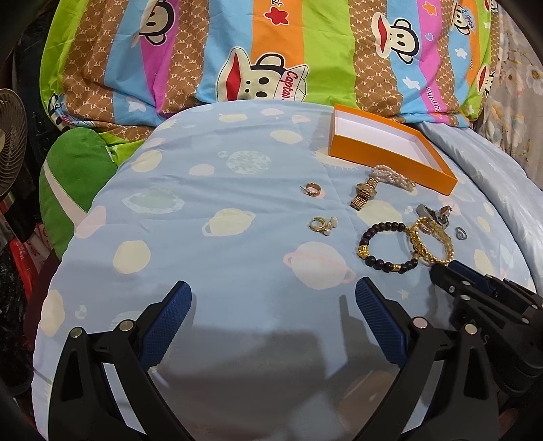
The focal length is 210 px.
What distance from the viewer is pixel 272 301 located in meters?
0.13

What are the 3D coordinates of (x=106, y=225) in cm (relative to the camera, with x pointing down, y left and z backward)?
(0.5, 15.8, -15.5)

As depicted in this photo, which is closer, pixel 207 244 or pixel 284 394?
pixel 284 394

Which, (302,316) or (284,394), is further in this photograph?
(302,316)

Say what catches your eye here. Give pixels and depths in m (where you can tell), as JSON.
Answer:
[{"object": "fan", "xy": [10, 136]}, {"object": "green plush cushion", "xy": [75, 176]}, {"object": "box", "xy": [390, 149]}, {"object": "bright striped cartoon-monkey quilt", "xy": [238, 51], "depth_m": 0.350}]

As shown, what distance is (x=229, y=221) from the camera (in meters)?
0.17

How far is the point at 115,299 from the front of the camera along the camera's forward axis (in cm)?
11.3

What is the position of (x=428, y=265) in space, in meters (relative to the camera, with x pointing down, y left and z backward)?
(0.041, -0.145, -0.150)

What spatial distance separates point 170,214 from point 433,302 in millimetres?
242

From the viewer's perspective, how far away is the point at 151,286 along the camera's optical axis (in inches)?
4.92

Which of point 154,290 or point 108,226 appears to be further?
point 108,226

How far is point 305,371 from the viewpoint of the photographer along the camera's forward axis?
98 mm

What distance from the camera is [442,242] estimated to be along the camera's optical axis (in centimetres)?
17.0

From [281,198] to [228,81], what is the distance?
365 millimetres

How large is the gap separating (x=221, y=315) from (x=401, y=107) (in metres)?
0.62

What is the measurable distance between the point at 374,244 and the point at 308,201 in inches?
2.89

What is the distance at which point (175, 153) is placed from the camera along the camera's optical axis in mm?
244

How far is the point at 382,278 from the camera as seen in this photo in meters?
0.14
